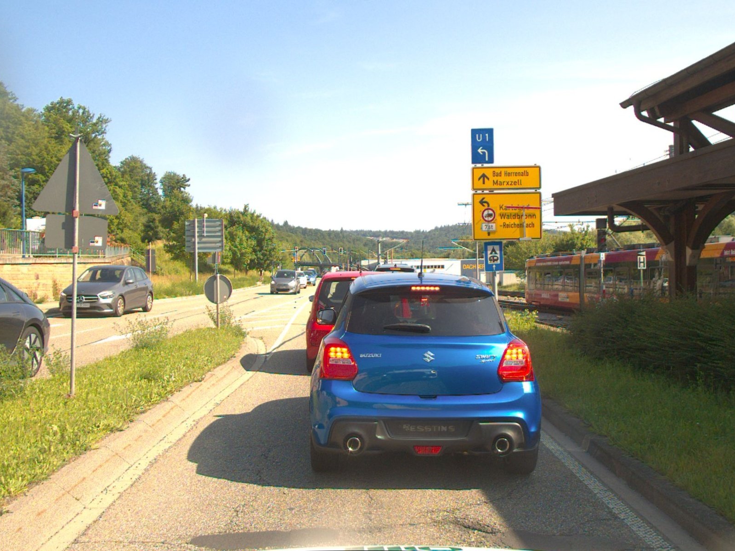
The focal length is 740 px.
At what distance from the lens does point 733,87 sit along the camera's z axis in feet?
37.0

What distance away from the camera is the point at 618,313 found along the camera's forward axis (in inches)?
436

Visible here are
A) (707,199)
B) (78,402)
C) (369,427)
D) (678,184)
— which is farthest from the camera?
(707,199)

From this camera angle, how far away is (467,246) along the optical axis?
63.4 feet

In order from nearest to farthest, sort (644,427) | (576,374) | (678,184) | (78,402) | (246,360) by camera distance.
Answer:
1. (644,427)
2. (78,402)
3. (576,374)
4. (678,184)
5. (246,360)

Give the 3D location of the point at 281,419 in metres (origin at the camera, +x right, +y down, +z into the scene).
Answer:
(-0.88, 1.41, 7.60)

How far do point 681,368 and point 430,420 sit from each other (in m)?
5.08

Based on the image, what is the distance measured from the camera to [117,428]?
6.27 metres

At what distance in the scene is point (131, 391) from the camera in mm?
7950

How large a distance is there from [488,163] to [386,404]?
48.8ft

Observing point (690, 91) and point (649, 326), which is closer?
point (649, 326)

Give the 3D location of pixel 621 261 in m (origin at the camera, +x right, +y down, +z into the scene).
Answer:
(12.39, -0.68, 36.23)

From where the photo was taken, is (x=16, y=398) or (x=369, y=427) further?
(x=16, y=398)

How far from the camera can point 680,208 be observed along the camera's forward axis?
12.8 meters

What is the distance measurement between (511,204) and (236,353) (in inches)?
388

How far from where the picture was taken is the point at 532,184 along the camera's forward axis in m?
19.2

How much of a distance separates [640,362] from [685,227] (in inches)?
152

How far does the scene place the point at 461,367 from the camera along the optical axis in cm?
525

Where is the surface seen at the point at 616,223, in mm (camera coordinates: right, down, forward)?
(4671, -927, 13958)

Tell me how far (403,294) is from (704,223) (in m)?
8.77

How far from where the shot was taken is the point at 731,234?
27.7 metres

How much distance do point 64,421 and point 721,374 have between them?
6922mm

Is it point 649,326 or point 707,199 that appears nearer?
point 649,326
